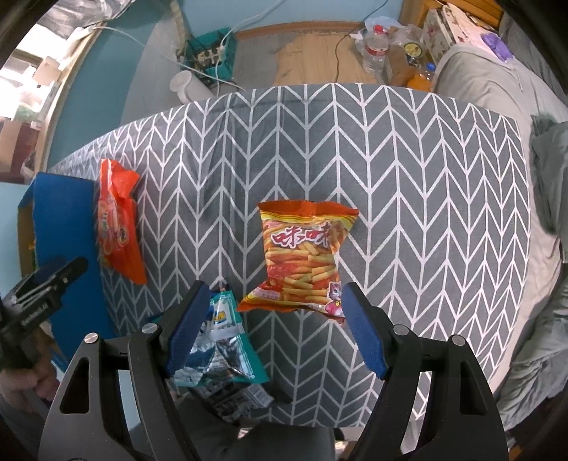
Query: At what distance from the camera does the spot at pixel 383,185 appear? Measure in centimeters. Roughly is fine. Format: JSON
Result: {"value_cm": 17}
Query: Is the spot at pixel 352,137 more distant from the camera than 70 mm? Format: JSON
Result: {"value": true}
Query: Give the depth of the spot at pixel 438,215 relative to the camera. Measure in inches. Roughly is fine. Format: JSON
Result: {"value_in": 6}
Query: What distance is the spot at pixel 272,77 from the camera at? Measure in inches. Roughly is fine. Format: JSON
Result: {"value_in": 36}
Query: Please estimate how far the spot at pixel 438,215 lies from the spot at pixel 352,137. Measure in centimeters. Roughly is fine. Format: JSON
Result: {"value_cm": 11}
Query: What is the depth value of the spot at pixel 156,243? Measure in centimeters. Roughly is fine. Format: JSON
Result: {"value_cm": 22}
